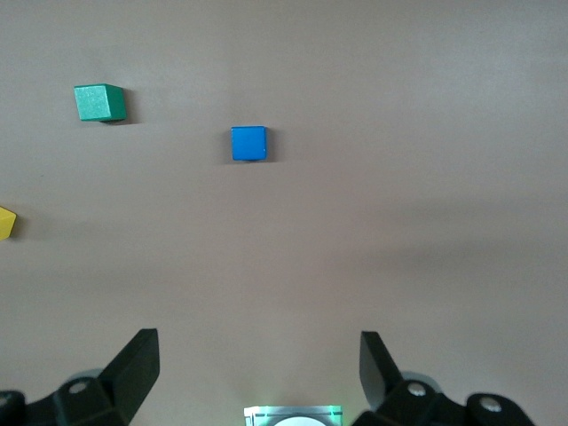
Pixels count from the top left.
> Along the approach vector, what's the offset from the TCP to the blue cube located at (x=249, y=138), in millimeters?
Looks like 360 mm.
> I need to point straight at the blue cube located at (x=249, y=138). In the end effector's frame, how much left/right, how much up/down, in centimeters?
Shift 3.9 cm to the left and 13.2 cm up.
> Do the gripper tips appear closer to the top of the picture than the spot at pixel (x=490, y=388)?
Yes.
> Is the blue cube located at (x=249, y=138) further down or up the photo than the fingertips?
In the photo, the blue cube located at (x=249, y=138) appears further up.
